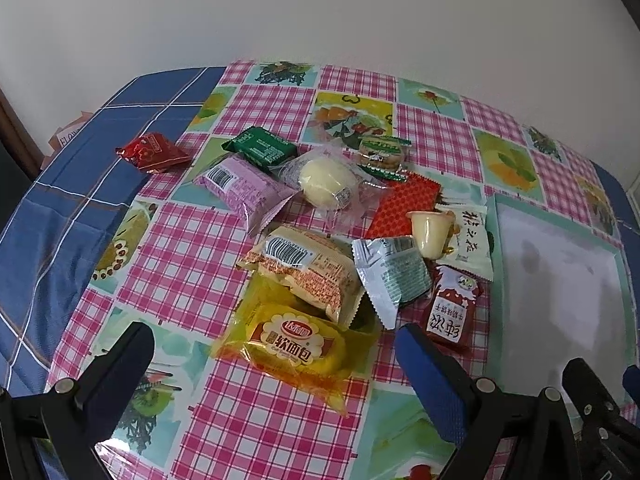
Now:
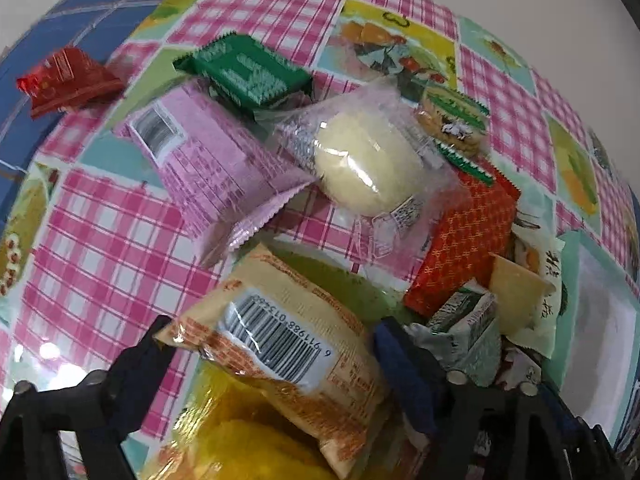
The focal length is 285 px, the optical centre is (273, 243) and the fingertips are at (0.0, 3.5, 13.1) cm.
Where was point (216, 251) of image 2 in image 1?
[255, 227]
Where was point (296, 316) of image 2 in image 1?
[295, 242]
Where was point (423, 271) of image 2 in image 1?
[368, 233]
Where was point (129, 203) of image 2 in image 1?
[206, 217]
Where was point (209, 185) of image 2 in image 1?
[251, 196]
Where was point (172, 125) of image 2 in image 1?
[230, 173]
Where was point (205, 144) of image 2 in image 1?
[247, 180]
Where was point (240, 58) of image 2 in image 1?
[258, 141]
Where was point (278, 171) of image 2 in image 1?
[281, 189]
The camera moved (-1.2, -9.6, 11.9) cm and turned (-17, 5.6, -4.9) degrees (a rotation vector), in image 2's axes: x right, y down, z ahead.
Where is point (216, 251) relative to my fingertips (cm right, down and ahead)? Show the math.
Match in image 1: (255, 227)
Lens distortion: small
Without the rotation = (255, 227) rotated by (17, -5.6, 4.9) degrees = (230, 134)
Parallax in y = 134 - 251 = -117 px
Pixels from centre = 134 - 243 = -109 px
Depth = (focal length × move down - pixels from centre × move ahead) / parallax = (285 × (-9.6) - (-109) × 11.9) / (-117) = (-2736 - (-1297.1)) / (-117) = -1438.9 / (-117) = 12.3 cm
Right of the camera = (x - centre x) × depth / focal length = (216 - 273) × 12.3 / 285 = -2.5 cm
Down from the camera = (y - centre y) × depth / focal length = (251 - 243) × 12.3 / 285 = 0.3 cm
From the fingertips = (right, down, depth) - fingertips = (-2.5, 0.3, 12.3) - (0.0, 3.5, 13.1) = (-2.5, -3.2, -0.8) cm
Is that point where the fingertips would close? no
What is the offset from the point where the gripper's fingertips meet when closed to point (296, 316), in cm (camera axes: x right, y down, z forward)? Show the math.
Match in image 1: (295, 242)
Lens distortion: small
Without the rotation = (295, 242) rotated by (17, -5.6, 4.9) degrees = (271, 156)
Parallax in y = 156 - 316 = -160 px
Pixels from centre = 156 - 243 = -87 px
Depth = (focal length × move down - pixels from centre × move ahead) / parallax = (285 × (-9.6) - (-87) × 11.9) / (-160) = (-2736 - (-1035.3)) / (-160) = -1700.7 / (-160) = 10.6 cm
Right of the camera = (x - centre x) × depth / focal length = (296 - 273) × 10.6 / 285 = 0.9 cm
Down from the camera = (y - centre y) × depth / focal length = (316 - 243) × 10.6 / 285 = 2.7 cm
From the fingertips = (right, down, depth) - fingertips = (0.9, 2.7, 10.6) - (0.0, 3.5, 13.1) = (0.9, -0.8, -2.5) cm
Is that point where the fingertips would close? maybe
